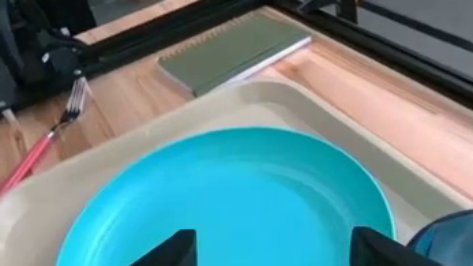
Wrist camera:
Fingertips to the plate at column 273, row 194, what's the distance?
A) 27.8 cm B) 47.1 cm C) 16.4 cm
A
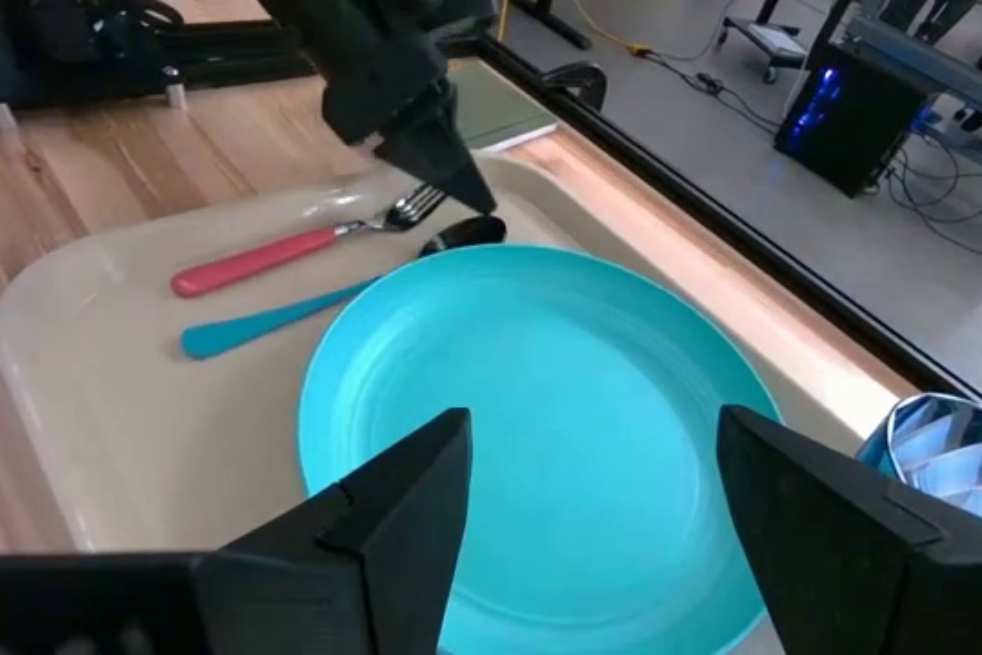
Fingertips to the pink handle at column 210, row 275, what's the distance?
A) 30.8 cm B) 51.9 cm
A
